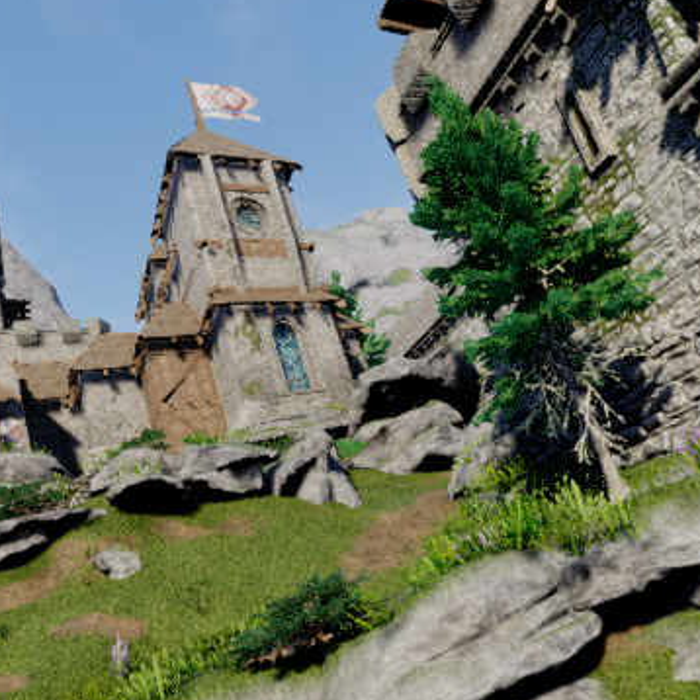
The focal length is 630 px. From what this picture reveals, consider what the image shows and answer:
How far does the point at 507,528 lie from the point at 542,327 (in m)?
5.37

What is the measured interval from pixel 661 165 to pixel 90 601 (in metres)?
15.9

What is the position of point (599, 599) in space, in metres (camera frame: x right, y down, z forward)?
(3.07, 3.07, 7.13)

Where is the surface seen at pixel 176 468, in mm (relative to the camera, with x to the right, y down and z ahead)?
(-5193, 3668, 18852)

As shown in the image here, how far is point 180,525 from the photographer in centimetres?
1755

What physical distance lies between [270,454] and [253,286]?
15.1m

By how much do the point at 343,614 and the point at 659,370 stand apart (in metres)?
9.46

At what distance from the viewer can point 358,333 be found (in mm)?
38667

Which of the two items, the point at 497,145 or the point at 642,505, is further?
the point at 497,145

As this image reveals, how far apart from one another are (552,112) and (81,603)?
16.5 m

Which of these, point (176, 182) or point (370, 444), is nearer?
point (370, 444)

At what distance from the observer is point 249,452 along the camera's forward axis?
1937 cm

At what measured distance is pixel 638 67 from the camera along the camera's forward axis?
1477 centimetres

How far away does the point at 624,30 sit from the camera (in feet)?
49.5

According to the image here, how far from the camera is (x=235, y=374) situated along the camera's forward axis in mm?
30498

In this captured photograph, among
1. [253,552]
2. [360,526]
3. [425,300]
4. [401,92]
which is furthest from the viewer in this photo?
[425,300]

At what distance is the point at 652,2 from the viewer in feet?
46.8

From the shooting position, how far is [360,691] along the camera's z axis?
271 inches

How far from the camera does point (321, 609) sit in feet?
25.7

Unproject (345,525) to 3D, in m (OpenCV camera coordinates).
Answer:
(-0.14, 5.28, 18.10)

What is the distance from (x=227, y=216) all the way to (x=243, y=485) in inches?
750

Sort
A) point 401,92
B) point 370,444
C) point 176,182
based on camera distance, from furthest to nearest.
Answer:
point 176,182, point 370,444, point 401,92

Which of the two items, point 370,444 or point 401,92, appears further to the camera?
point 370,444
